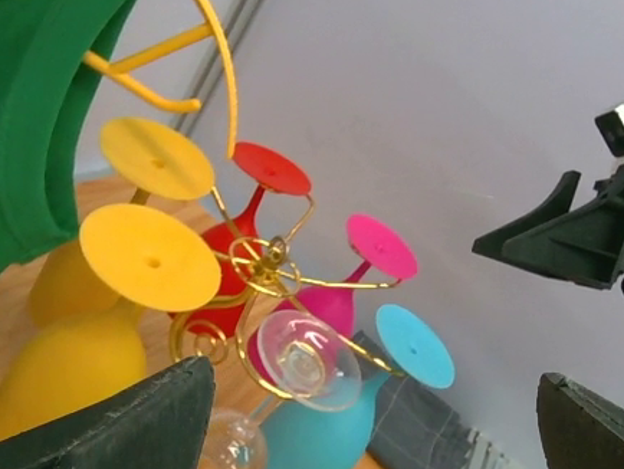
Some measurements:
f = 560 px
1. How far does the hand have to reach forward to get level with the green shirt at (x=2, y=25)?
19.0 centimeters
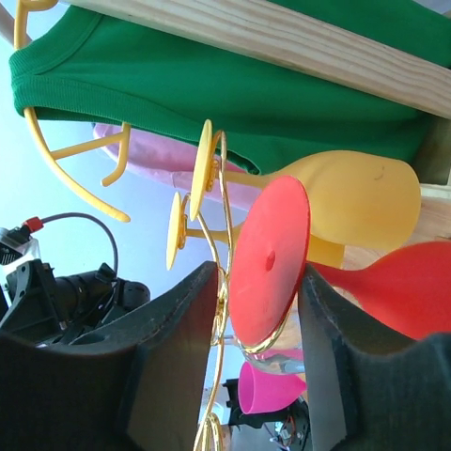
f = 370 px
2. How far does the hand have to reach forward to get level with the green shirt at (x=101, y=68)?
19.7 centimeters
